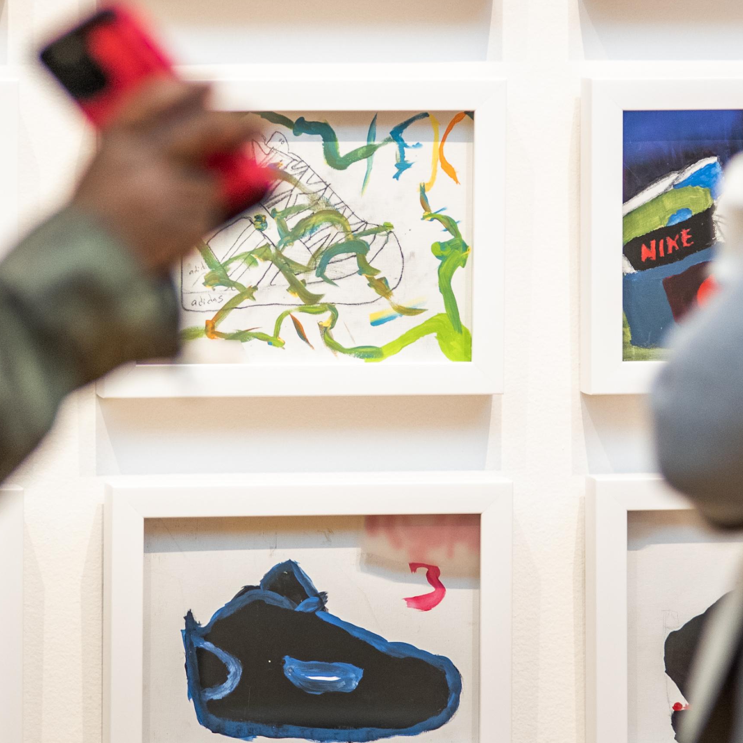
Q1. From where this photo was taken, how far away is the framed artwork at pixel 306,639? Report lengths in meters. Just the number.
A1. 1.953

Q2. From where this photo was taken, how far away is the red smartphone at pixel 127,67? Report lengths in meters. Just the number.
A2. 1.237

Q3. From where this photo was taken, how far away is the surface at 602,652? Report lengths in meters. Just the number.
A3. 1.954

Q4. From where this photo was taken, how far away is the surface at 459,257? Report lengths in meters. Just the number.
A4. 1.953

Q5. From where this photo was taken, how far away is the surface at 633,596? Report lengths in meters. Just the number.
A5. 1.976

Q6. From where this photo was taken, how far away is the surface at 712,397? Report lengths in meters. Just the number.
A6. 1.194

